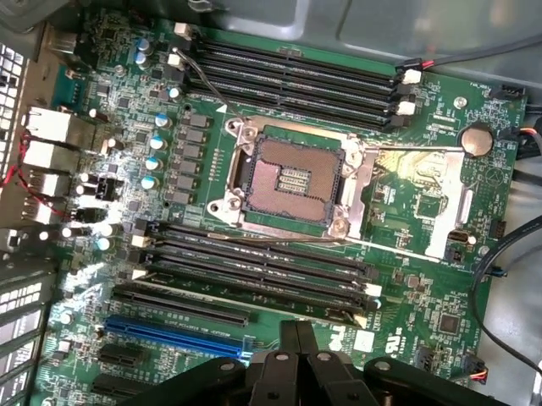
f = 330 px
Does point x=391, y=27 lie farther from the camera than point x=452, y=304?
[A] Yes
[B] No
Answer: B
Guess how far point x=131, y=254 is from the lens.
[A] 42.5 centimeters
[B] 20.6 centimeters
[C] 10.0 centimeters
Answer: B
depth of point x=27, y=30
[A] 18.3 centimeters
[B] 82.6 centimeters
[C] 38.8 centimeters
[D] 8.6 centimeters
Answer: A
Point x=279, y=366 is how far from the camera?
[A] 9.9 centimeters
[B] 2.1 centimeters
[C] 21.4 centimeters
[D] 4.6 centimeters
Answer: A
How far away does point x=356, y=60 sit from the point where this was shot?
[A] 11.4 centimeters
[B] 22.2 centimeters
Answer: B
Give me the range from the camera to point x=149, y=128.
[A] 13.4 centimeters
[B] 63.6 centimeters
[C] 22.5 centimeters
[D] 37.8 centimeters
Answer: C
